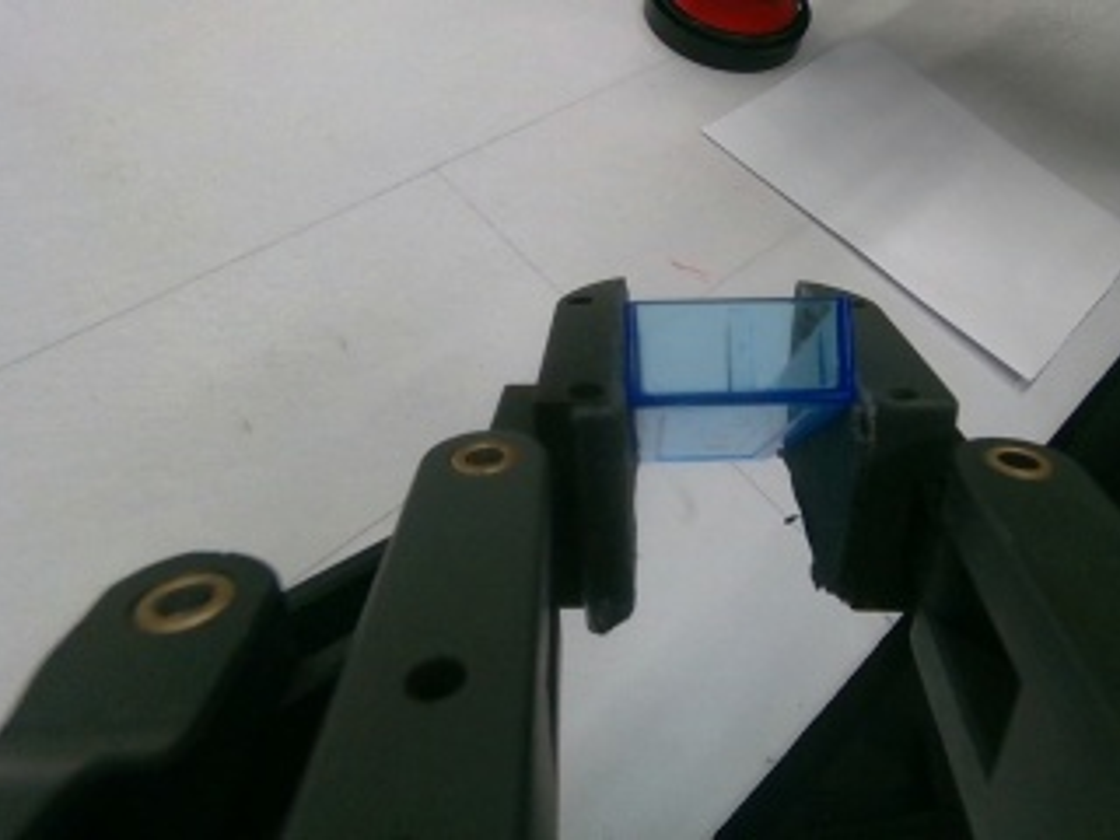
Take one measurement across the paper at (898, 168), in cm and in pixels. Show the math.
True size ≈ 14.4 cm
Edge pixels: (786, 83), (1087, 312)
Size in the image = √((1087 − 786)² + (312 − 83)²) = 378 px
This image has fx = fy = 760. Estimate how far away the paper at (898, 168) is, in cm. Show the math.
Distance from the camera = focal length × true size / size in the image = 760 × 14.4 / 378 = 29.0 cm
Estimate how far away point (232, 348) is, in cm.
20.4
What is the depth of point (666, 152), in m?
0.274
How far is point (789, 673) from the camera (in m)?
0.189
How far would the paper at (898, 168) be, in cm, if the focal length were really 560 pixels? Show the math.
Distance from the camera = focal length × true size / size in the image = 560 × 14.4 / 378 = 21.3 cm
